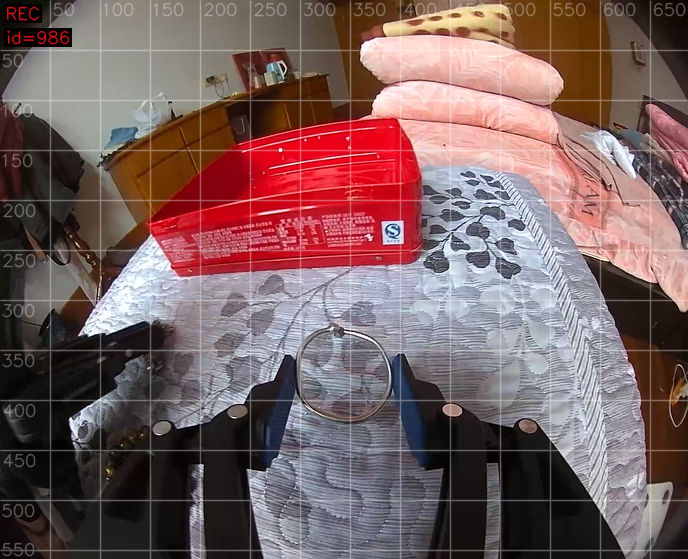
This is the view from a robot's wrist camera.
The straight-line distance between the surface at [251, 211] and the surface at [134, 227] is 196.7 cm.
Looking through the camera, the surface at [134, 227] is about 143.0 cm away.
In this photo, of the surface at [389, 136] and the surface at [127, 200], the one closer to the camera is the surface at [389, 136].
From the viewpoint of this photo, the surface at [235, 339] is 17.7 cm away.
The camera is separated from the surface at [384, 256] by 19.6 cm.
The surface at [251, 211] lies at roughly 17.6 cm from the camera.
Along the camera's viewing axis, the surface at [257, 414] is 7.6 cm out.
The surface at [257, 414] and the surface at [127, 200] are 193.8 cm apart.
